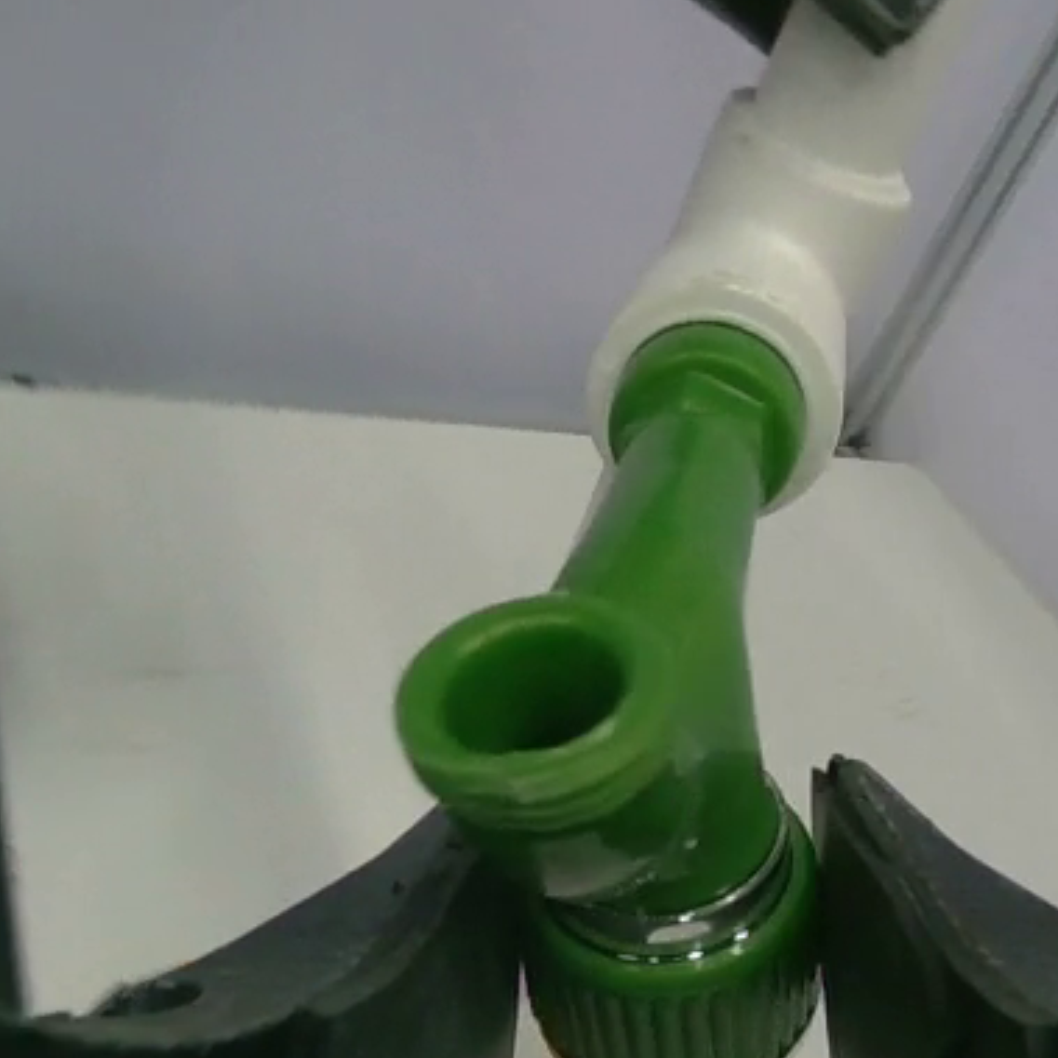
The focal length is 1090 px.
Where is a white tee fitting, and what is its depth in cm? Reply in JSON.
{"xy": [796, 207], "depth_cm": 16.7}
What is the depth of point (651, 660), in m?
0.090
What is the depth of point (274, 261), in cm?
63.6
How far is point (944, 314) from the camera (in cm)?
90.3
